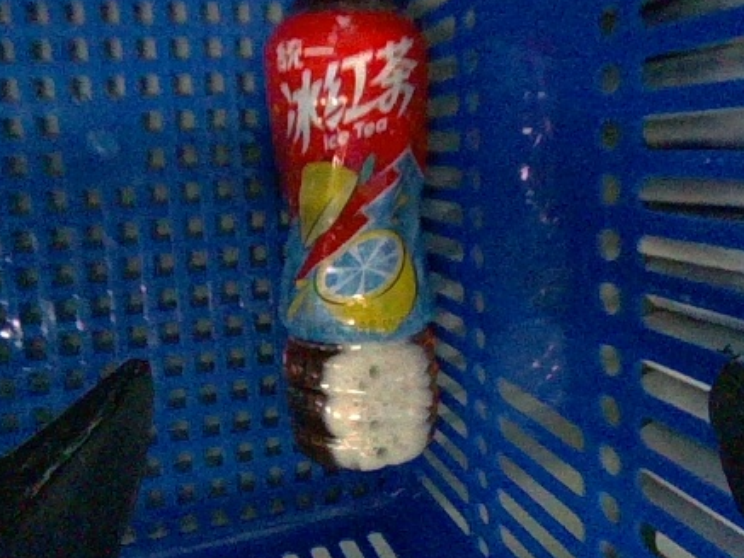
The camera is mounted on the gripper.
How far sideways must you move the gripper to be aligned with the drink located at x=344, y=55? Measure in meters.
0.018 m left
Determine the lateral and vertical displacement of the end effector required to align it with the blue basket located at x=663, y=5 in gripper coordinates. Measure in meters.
0.061 m right; 0.037 m up
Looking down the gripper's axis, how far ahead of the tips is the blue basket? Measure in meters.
approximately 0.090 m
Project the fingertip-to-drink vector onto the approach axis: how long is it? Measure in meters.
approximately 0.167 m
